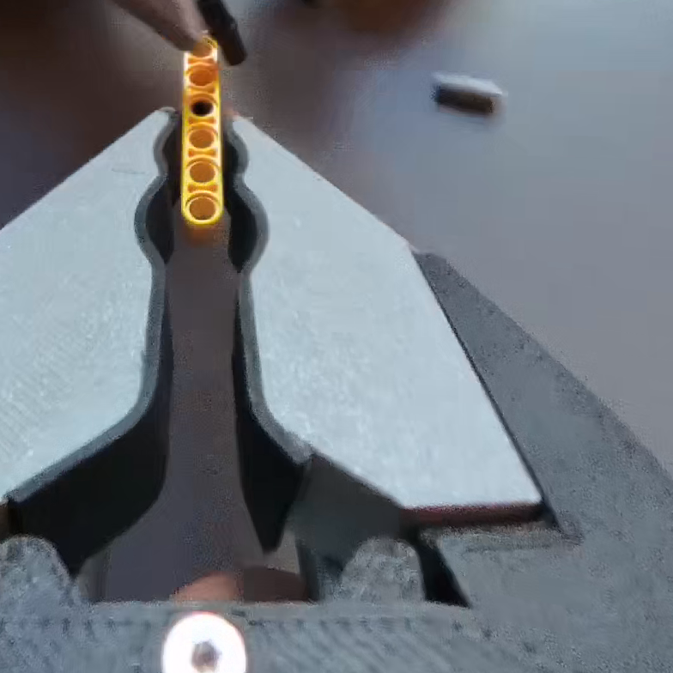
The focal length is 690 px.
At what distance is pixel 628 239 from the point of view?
168mm

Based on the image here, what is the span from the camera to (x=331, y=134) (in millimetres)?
180

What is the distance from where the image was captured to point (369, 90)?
0.596 ft

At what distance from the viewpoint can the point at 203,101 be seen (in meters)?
0.13

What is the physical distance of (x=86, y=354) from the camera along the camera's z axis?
7.7 cm

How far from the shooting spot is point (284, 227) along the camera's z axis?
0.326ft

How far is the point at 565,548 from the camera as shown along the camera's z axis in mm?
72

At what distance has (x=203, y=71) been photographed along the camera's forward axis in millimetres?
128

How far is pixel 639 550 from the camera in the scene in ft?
0.24
